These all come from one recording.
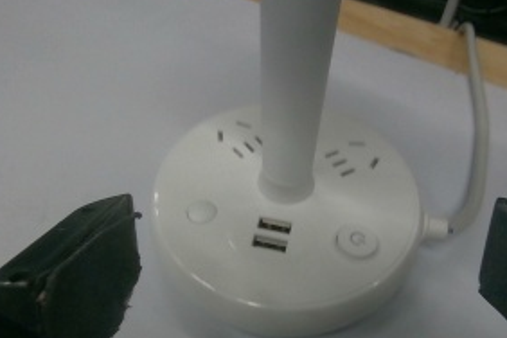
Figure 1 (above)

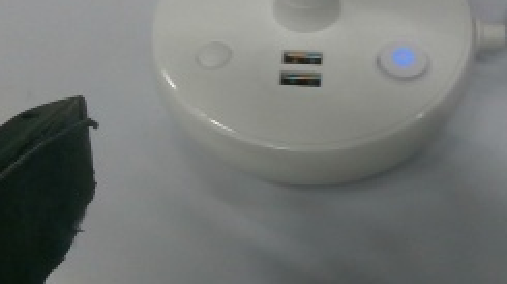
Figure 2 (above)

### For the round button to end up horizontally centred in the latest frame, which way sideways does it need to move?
Left

